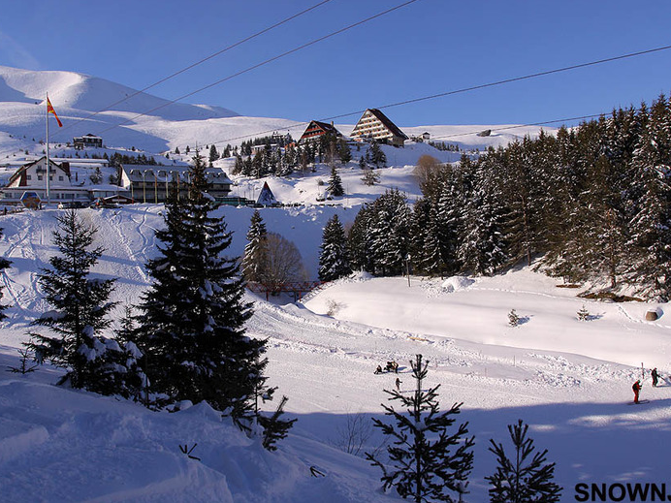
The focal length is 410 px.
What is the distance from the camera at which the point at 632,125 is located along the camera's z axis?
124 ft

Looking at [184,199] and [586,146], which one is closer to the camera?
[184,199]

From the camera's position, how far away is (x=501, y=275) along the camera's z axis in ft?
127

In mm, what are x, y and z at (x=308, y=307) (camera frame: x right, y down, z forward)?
(-2619, 5570, 40695)

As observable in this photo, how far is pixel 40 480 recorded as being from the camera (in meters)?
3.61

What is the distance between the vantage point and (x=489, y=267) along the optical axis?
39.4m

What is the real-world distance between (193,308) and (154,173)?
73966 mm

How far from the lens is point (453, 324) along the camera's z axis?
103 ft

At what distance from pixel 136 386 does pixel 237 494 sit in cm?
571

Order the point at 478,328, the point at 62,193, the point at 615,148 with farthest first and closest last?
the point at 62,193
the point at 615,148
the point at 478,328

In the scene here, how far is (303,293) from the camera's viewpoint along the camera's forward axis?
46.5 metres

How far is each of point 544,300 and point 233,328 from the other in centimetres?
2560

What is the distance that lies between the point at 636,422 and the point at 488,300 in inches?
733

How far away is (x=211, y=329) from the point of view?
13044 mm

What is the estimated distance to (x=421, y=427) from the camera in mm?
5340

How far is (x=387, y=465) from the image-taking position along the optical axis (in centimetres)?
995

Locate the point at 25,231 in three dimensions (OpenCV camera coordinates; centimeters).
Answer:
(-3318, -217, 4468)

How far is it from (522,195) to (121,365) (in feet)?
124

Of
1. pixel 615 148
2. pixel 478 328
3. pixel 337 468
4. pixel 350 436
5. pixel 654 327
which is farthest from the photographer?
pixel 615 148

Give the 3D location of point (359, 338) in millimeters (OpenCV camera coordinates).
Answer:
(1708, 6236, 29314)

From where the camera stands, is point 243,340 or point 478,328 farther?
point 478,328

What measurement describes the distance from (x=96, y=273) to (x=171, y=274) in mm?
29542
